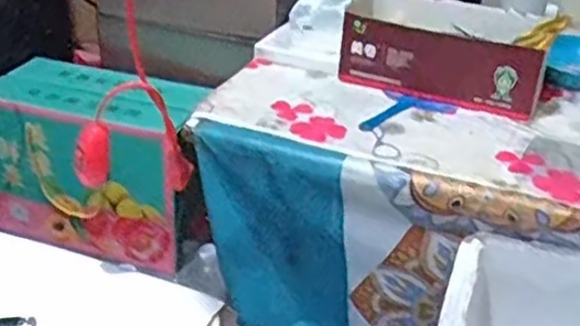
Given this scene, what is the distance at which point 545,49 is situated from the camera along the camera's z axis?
875mm

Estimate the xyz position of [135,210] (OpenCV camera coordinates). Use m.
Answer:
(-0.220, 0.068, 1.056)

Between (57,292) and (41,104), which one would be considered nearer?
(57,292)

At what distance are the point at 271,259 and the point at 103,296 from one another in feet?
1.078

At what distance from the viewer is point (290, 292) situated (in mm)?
946

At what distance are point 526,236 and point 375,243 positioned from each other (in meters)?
0.171

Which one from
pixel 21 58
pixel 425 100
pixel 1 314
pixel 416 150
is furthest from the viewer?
pixel 21 58

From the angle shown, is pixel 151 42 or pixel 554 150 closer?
pixel 554 150

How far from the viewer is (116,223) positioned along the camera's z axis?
108.0 cm

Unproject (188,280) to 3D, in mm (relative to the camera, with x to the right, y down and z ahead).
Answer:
(-152, 175, 1114)

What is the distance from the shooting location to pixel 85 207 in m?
1.074

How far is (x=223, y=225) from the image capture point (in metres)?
0.913

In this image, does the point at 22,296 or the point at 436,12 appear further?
the point at 436,12

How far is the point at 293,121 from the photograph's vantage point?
0.867 m

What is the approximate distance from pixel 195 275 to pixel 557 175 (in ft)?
1.845

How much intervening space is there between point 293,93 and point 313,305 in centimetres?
27.3

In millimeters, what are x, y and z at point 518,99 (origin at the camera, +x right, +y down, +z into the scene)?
(275, -76, 887)

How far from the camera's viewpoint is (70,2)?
117.7 cm

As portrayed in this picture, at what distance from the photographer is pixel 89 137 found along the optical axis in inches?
23.34

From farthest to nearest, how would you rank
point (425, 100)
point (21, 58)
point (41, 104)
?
point (21, 58)
point (41, 104)
point (425, 100)

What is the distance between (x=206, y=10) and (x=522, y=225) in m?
0.547

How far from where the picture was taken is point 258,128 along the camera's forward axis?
851 millimetres

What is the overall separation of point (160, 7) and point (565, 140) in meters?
0.579
